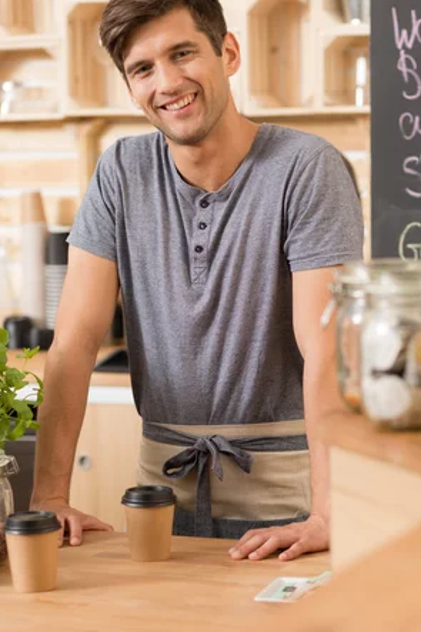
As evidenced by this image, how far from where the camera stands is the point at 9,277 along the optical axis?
4.14 meters

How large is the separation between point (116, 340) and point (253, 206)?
1.64 metres

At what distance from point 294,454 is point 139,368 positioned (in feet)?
1.16

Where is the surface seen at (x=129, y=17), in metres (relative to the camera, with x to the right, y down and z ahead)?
(-0.15, -0.53, 2.21)

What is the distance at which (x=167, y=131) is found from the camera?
230cm

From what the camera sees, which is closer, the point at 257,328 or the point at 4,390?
the point at 4,390

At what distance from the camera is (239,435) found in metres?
2.34

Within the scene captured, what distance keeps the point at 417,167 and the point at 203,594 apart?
160 centimetres

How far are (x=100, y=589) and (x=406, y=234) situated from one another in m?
1.55

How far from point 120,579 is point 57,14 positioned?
2510 mm

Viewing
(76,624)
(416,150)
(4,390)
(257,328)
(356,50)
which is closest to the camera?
(76,624)

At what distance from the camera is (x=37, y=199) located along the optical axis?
13.3 feet

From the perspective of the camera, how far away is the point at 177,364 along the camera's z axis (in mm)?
2362

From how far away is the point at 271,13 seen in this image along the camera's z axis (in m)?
3.83

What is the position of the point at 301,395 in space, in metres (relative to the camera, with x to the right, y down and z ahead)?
(0.18, 0.15, 2.37)

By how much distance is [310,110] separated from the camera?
3.68 m

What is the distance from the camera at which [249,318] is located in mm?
2312

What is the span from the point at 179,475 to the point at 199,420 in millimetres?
115

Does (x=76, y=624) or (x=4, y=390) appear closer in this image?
(x=76, y=624)

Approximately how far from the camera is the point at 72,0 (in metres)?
3.83

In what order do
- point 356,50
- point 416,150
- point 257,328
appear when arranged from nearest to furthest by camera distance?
point 257,328
point 416,150
point 356,50

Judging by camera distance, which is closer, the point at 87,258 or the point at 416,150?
the point at 87,258

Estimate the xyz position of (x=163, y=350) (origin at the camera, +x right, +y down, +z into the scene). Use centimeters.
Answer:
(-9, 7, 238)
